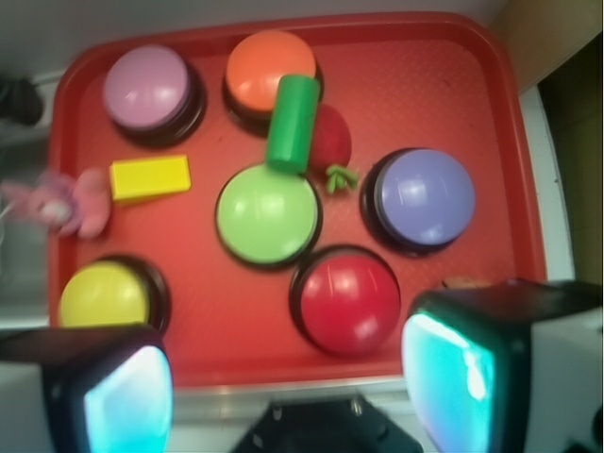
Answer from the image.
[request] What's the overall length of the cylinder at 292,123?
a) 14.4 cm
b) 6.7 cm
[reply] b)
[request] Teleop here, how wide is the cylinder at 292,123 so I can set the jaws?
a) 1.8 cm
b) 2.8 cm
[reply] b)
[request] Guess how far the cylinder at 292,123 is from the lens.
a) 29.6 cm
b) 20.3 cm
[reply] b)
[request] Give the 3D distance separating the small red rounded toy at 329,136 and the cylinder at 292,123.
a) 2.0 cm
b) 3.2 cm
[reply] b)
